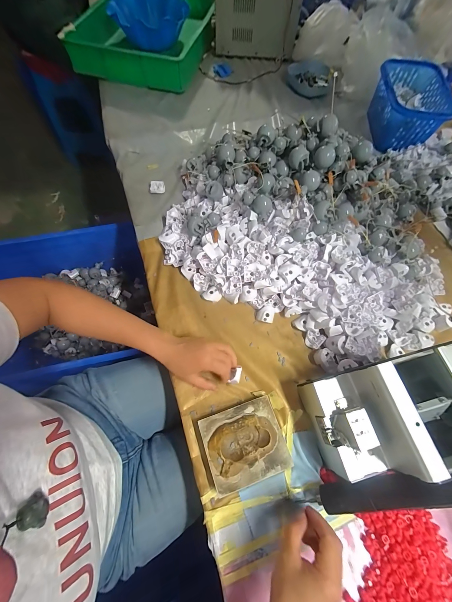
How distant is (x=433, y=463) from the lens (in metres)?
0.240

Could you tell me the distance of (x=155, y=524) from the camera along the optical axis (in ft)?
1.263

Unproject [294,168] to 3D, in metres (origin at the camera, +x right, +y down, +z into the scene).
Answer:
(0.135, -0.260, 0.477)

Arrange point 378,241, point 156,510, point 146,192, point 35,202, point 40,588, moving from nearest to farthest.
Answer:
point 40,588 < point 156,510 < point 378,241 < point 146,192 < point 35,202

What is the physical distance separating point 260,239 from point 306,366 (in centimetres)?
24.7

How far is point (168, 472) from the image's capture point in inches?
16.22

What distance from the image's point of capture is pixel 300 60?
0.842 m

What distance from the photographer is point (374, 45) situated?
0.780 meters

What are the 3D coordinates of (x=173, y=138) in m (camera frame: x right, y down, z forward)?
(-0.143, -0.447, 0.674)

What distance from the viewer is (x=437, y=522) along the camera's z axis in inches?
13.14

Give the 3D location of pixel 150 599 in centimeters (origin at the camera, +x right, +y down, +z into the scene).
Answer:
(-20.4, 81.1, 61.3)

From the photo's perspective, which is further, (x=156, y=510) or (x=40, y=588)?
(x=156, y=510)

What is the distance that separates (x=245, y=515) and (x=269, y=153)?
628 mm

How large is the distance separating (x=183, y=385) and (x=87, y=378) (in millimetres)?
217

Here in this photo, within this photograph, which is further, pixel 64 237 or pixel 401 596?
pixel 64 237

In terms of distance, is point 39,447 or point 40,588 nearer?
point 40,588

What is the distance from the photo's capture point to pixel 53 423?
0.253 meters

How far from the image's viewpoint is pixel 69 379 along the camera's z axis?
0.493 m

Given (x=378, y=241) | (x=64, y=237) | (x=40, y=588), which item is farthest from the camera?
(x=64, y=237)

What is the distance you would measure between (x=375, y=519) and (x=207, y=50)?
132.5cm

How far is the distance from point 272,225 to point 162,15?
1039mm

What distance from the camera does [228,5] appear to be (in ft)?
2.564

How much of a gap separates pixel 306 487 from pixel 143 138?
885 mm
